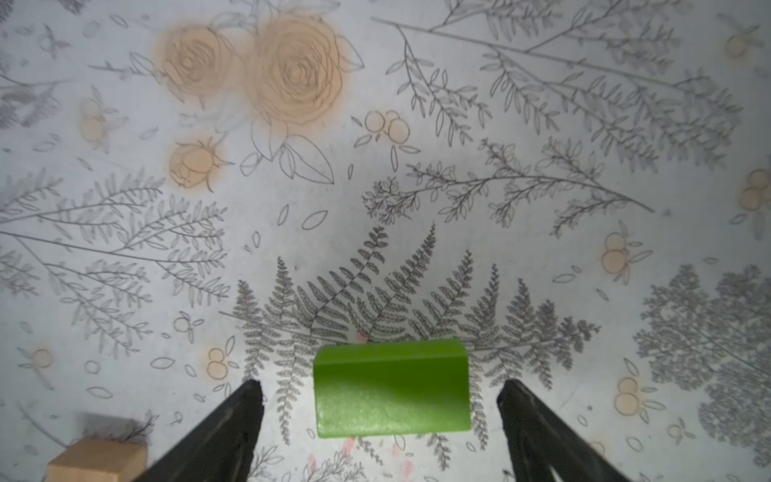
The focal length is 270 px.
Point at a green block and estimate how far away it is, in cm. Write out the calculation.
Position in the image: (389, 389)
Edge pixels: (314, 392), (468, 384)
Apparent size = √((468 - 314)² + (392 - 384)²) = 154 px
True size ≈ 6.1 cm
Distance = focal length × true size / apparent size = 270 × 6.1 / 154 = 10.7 cm
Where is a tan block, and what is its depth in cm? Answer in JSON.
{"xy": [97, 460], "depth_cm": 11.3}
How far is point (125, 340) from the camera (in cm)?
12.1
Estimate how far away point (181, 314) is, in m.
0.120
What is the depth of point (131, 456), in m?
0.117
